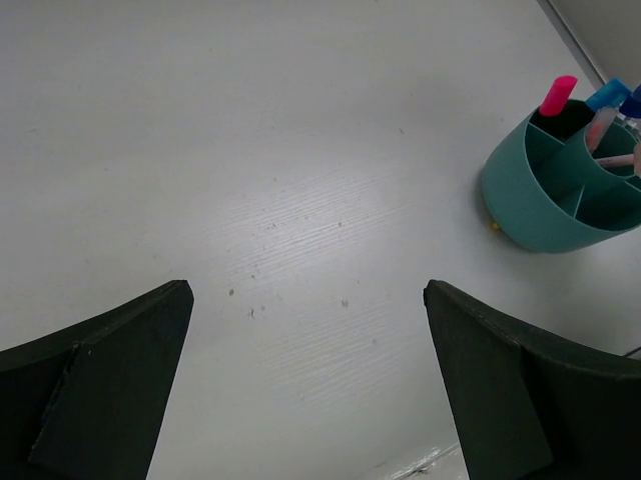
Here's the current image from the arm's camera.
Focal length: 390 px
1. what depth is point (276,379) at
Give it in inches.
13.7 inches
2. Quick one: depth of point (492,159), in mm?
423 millimetres
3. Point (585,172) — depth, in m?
0.356 metres
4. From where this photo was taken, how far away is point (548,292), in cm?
43.1 centimetres
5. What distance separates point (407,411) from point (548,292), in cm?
21.2 centimetres
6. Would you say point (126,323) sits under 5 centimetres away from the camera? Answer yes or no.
no
